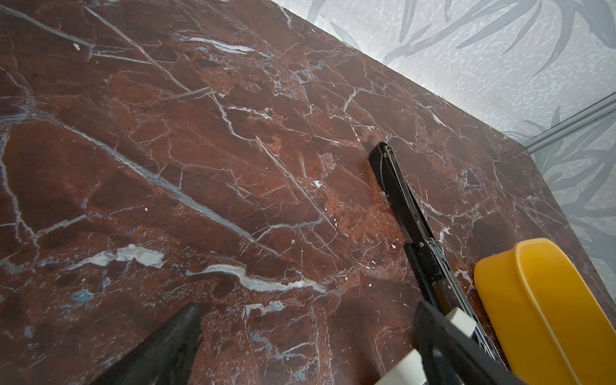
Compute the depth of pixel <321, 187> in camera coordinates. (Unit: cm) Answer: 27.0
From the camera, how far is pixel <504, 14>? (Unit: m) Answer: 0.458
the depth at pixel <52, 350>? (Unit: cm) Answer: 13.0
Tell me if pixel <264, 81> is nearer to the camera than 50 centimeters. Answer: Yes
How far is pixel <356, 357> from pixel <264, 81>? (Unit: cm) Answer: 32.9
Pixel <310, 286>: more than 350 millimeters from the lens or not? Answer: No
